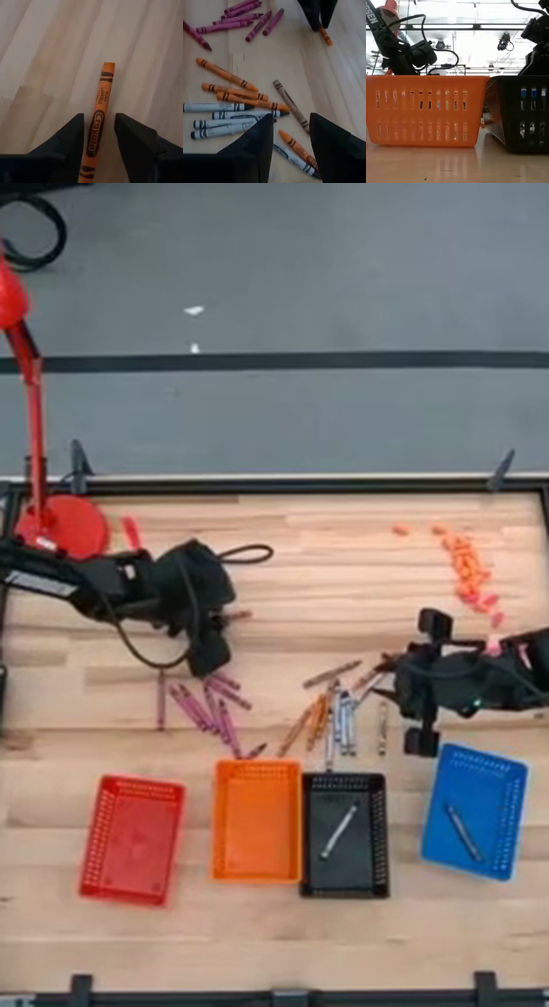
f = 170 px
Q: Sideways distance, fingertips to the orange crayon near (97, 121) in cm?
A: Left by 0.5 cm.
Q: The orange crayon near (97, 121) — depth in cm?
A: 9.7 cm.
